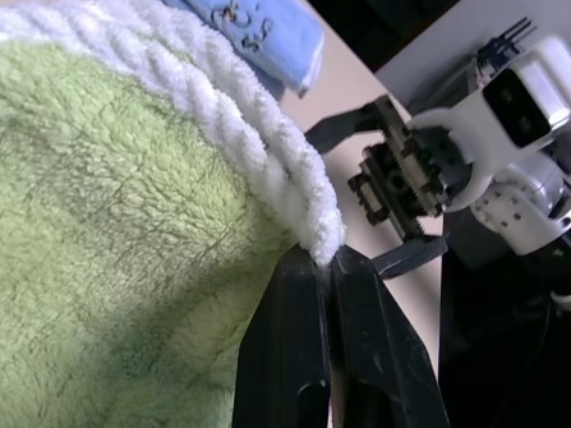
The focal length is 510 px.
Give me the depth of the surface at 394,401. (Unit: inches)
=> 2.9 inches
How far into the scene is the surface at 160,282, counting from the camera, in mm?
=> 128 millimeters
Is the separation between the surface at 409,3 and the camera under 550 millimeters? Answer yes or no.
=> No
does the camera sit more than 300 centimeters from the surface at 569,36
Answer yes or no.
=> No
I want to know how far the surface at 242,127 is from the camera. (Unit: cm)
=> 12.8 centimeters
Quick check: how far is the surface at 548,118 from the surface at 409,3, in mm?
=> 865 millimeters
